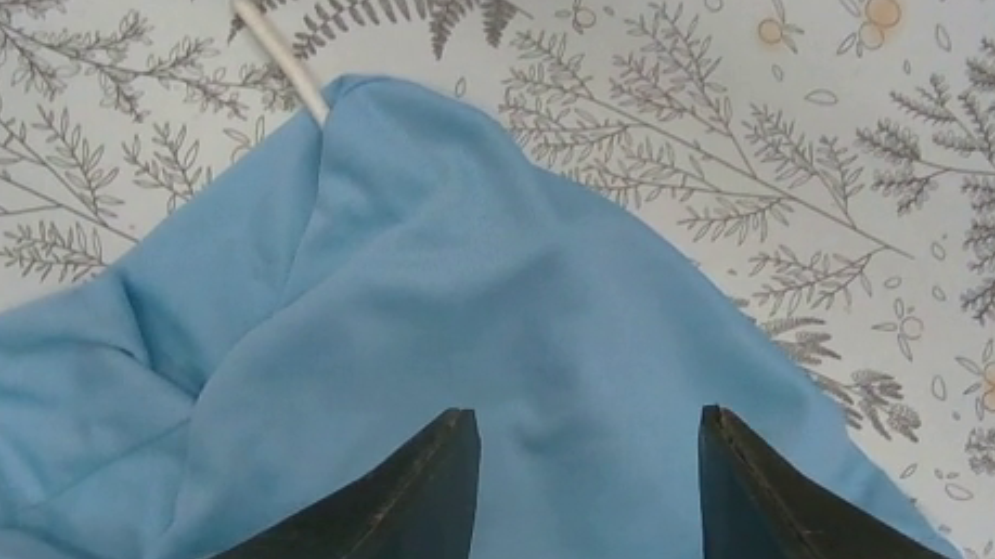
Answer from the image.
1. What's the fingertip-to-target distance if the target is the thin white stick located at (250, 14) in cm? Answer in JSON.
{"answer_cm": 19.9}
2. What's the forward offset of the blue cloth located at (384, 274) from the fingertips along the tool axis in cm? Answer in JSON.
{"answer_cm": 9.6}
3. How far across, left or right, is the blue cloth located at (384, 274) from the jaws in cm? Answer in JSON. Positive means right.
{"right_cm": -6.3}
